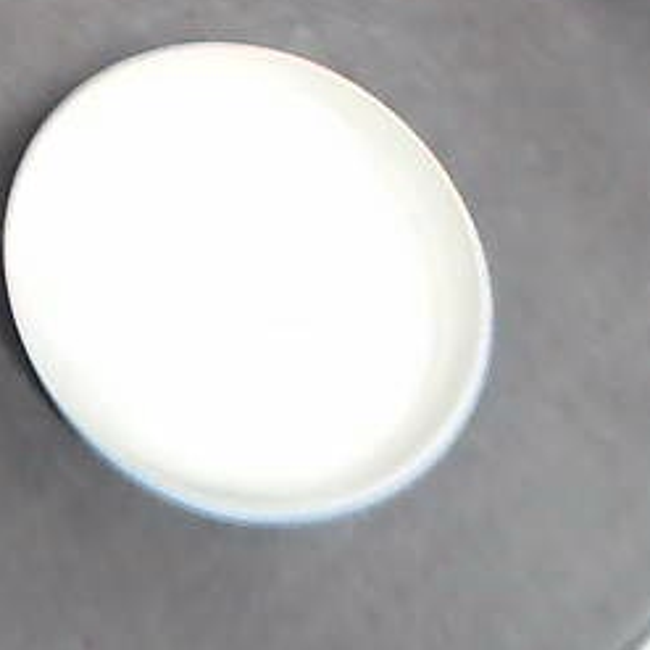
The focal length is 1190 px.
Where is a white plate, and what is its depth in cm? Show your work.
Location: (248, 277)
Endpoints: (63, 100), (429, 466)
Apparent size = sqrt((429 - 63)^2 + (466 - 100)^2) = 518 px
Real size: about 20.8 cm
Depth = focal length * real size / apparent size = 1190 * 20.8 / 518 = 47.8 cm
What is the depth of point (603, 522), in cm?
52.1
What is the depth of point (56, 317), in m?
0.474
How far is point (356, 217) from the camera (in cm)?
52.4
